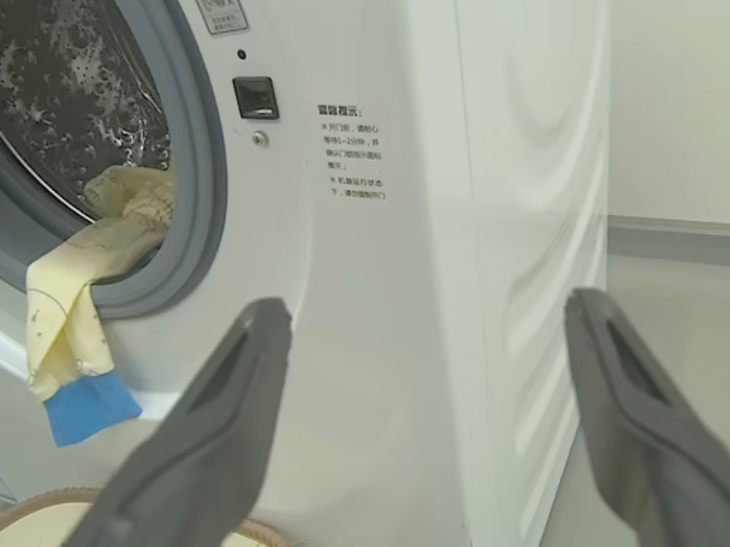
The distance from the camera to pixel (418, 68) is 29.7 cm.
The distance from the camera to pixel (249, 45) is 34.6 cm.
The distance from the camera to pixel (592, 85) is 57.8 cm.
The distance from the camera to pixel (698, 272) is 99.7 cm.
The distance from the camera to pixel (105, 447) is 60.6 cm.
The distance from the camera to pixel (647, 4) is 82.7 cm.
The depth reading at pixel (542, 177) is 48.9 cm.
